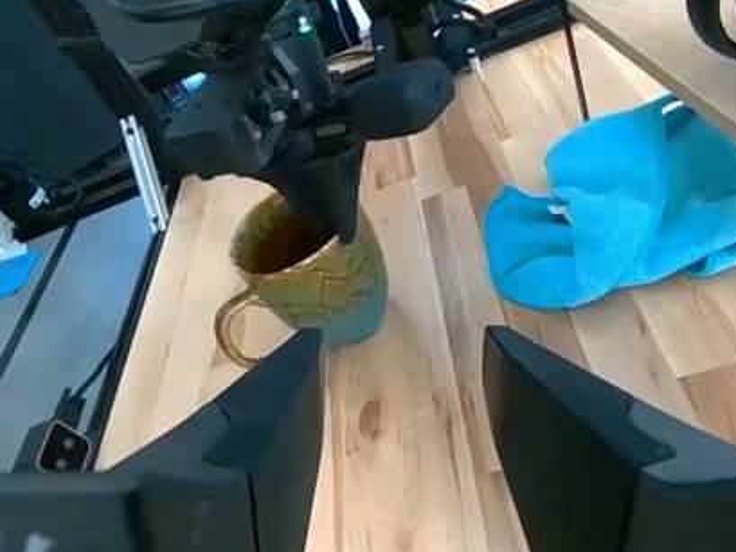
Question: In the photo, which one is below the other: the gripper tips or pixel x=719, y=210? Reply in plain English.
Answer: The gripper tips appear below pixel x=719, y=210 in the photo.

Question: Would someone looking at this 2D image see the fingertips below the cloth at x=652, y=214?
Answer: Yes.

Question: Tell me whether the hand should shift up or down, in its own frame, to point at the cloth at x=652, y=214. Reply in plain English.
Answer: Go down.

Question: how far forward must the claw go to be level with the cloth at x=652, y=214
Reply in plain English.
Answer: 30.1 cm or so.

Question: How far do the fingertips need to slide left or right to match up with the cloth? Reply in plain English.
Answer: From here, 19.8 cm to the right.

